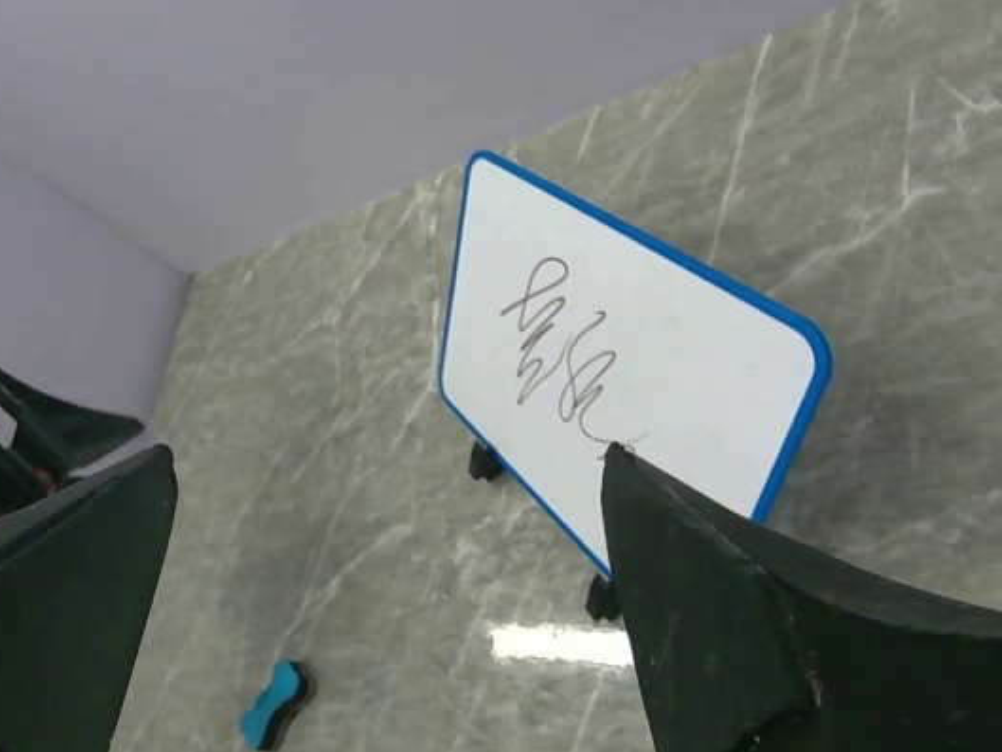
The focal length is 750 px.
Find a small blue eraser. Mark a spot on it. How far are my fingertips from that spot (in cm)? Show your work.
Where the fingertips would meet: at (384, 466), depth ≈ 14.9 cm
Small blue eraser: at (292, 688), depth ≈ 59.9 cm
Ahead = object depth - fingertip depth = 59.9 - 14.9 = 45.0 cm
Right of the fingertips ≈ -9.0 cm
Down from the fingertips ≈ 23.6 cm
Straight-line distance = sqrt(ahead^2 + right^2 + down^2) = sqrt(45.0^2 + (-9.0)^2 + 23.6^2) = 51.6 cm
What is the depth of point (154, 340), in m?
1.040
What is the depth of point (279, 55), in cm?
70.5
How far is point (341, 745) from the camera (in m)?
0.571
